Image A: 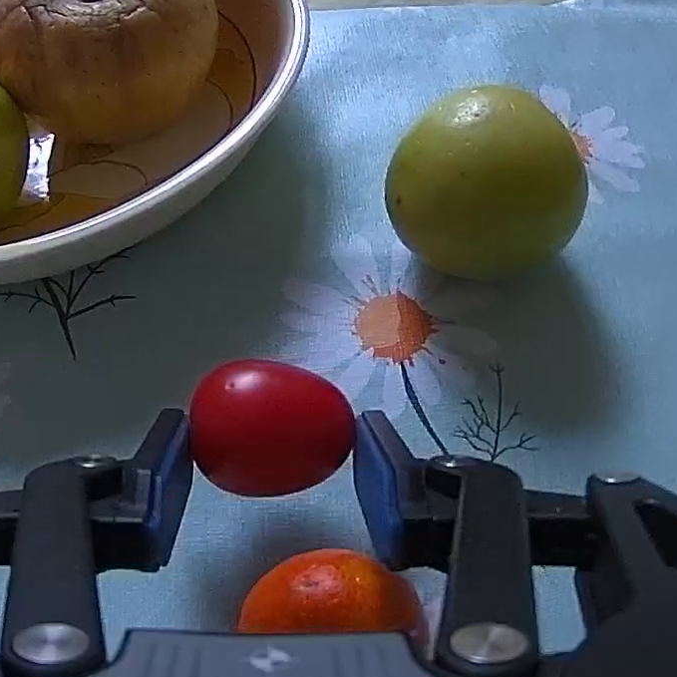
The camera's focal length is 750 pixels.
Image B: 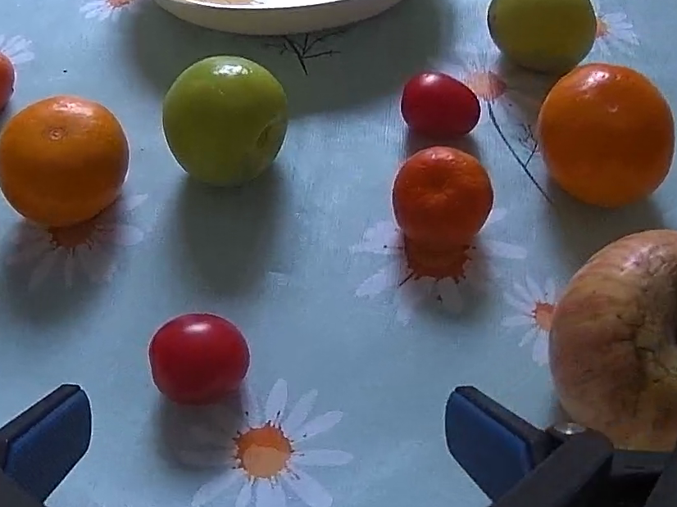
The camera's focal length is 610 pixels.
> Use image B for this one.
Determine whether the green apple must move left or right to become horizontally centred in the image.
right
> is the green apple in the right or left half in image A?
right
